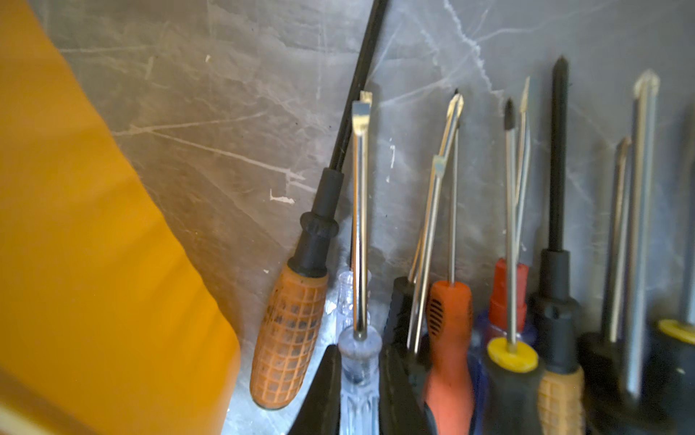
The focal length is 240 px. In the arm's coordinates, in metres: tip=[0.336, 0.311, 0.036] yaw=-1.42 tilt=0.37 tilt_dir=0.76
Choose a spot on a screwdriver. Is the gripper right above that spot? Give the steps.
Screwdriver: at (288, 334)
Spot straight below the gripper: (354, 358)
Gap right in the image ≈ -0.030 m
Gap up in the image ≈ 0.004 m
Image right, in the arm's axes = (cos(yaw), sin(yaw)) = (cos(-1.42), sin(-1.42)) = (0.150, -0.989)
Image up, in the arm's axes = (-sin(yaw), cos(yaw)) = (0.989, 0.150)
Move = gap right × image right + gap up × image up = -0.030 × (0.150, -0.989) + 0.004 × (0.989, 0.150) = (-0.001, 0.030) m
Goal = tip + move = (0.336, 0.311) + (-0.001, 0.030) = (0.335, 0.341) m
Distance to move = √((-0.001)² + 0.030²) = 0.030 m
Lined up (within 0.02 m)? 0.030 ≥ 0.02, so no
